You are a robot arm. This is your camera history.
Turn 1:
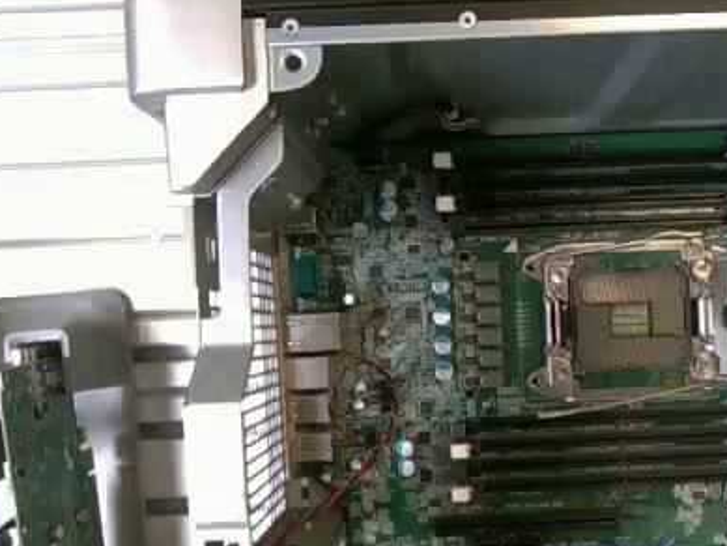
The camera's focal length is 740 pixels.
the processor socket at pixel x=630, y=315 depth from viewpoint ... 34.6 centimetres
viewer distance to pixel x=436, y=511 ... 35.1 centimetres
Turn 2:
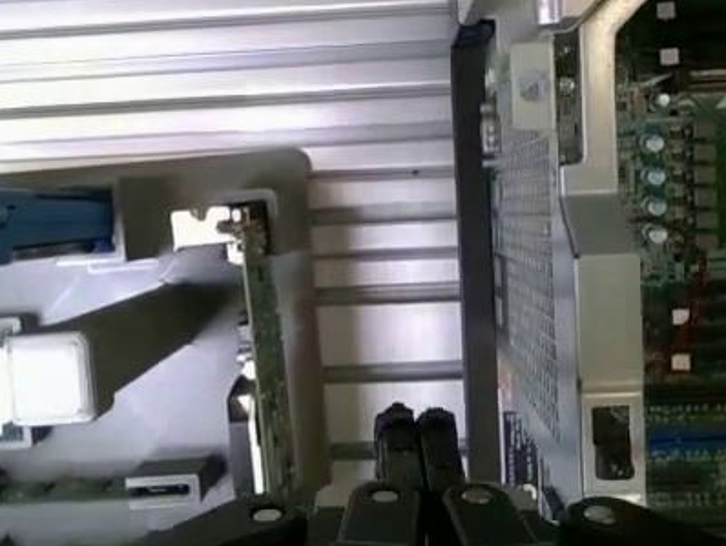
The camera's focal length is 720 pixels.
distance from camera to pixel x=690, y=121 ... 32.9 centimetres
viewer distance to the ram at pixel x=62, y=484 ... 35.4 centimetres
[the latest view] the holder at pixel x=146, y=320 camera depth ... 28.5 centimetres
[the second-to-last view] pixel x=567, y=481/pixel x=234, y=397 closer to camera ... pixel x=234, y=397
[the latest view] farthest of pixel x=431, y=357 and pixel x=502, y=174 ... pixel x=431, y=357
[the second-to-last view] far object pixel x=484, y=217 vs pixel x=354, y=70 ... pixel x=484, y=217
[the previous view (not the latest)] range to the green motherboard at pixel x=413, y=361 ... 35.8 centimetres
